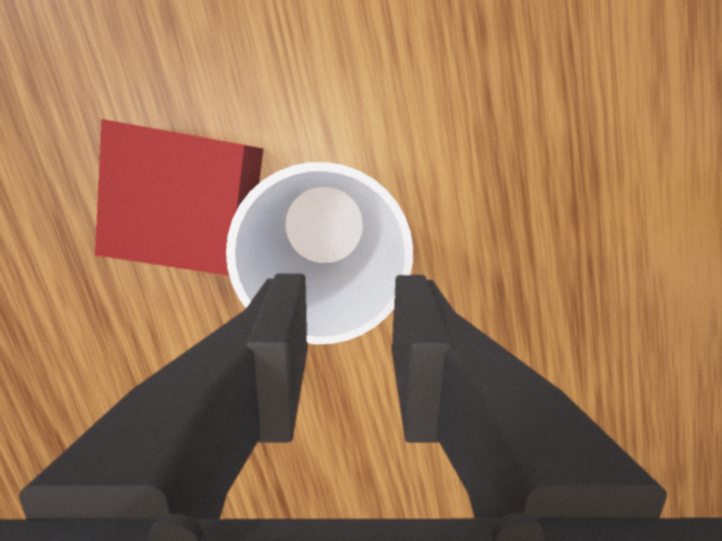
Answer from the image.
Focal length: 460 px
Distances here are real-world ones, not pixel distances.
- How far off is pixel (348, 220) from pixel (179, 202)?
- 9.8cm.
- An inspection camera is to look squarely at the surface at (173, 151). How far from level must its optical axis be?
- 90°.
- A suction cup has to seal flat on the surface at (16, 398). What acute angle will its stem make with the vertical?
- 0°.
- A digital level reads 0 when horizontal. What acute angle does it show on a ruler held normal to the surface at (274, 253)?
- 7°.
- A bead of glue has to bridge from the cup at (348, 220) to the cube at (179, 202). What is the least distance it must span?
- 0.9cm.
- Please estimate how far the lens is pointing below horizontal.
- 76°.
